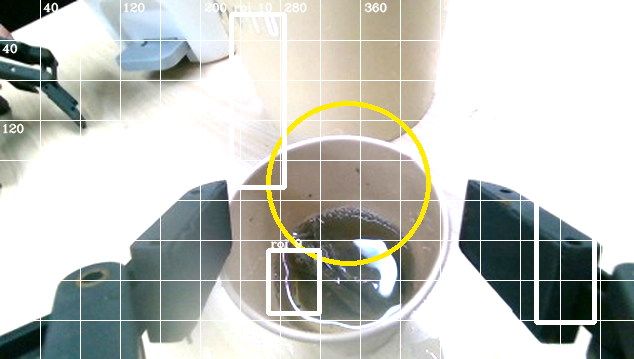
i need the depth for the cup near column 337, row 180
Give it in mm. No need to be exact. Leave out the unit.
140
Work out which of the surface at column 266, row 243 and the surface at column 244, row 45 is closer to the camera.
surface at column 266, row 243
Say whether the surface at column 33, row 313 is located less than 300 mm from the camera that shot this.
Yes.
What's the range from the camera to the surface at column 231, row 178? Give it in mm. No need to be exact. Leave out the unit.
233
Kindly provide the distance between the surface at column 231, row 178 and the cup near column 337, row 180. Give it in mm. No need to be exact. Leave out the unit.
117
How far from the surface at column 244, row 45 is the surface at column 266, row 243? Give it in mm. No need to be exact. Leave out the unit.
122
